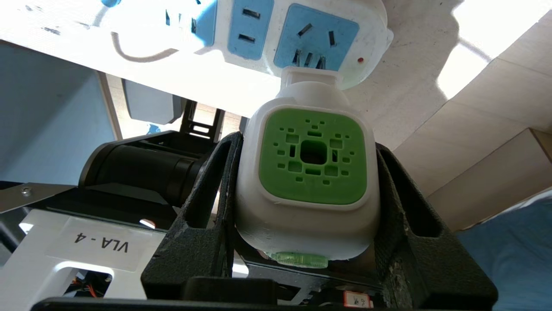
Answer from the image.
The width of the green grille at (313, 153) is 3.8 cm.
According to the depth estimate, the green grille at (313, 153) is 10.7 cm from the camera.
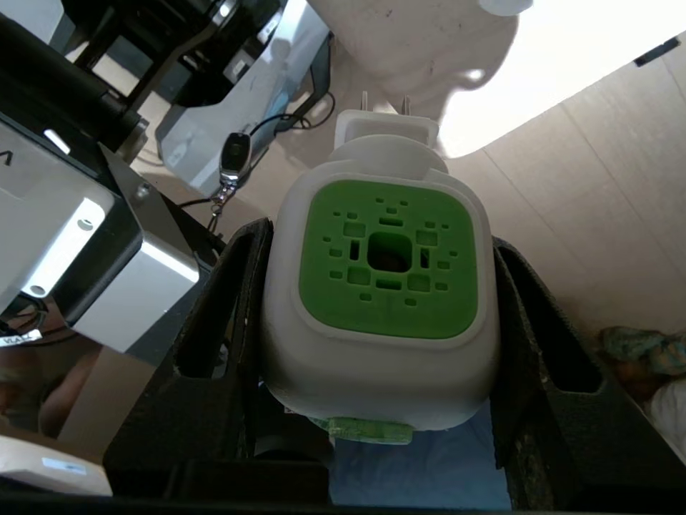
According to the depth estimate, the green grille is 10.9 cm from the camera.
